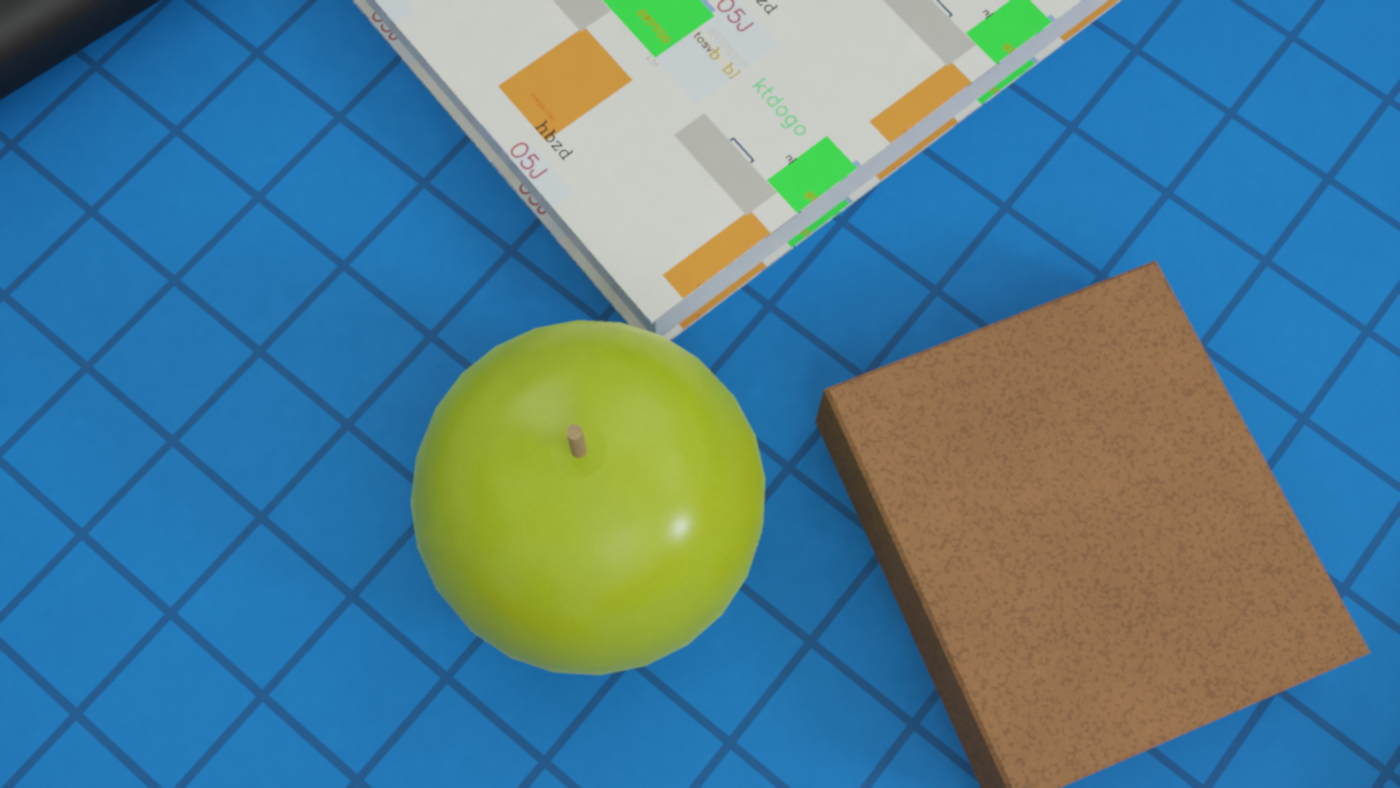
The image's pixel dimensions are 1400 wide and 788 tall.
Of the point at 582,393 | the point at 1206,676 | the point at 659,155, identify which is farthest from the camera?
the point at 659,155

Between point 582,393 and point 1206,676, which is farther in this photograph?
point 1206,676

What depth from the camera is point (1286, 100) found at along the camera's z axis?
330 millimetres

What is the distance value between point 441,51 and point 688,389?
104mm

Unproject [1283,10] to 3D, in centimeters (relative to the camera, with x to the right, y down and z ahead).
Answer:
(13.0, -8.5, 33.8)

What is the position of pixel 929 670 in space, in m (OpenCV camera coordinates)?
(0.044, 0.052, 0.288)

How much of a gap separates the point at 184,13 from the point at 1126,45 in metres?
0.21

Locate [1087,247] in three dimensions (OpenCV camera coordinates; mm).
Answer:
(81, -31, 319)

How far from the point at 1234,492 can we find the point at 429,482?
14.6cm

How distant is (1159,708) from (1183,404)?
0.187 feet

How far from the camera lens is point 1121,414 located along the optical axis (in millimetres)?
284

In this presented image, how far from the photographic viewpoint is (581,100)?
0.31 metres

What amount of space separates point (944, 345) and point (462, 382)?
92 millimetres

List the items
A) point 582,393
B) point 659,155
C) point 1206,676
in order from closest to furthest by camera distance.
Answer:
point 582,393 < point 1206,676 < point 659,155

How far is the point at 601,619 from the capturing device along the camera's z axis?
0.25 metres

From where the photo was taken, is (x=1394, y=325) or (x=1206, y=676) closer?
(x=1206, y=676)

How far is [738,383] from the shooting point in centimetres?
30.9

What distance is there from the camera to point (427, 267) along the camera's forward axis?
1.038 ft

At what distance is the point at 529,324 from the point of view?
1.025ft

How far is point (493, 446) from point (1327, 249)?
7.28 inches

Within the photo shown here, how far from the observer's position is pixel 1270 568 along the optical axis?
0.28 meters

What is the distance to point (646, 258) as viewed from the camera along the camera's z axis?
298 mm
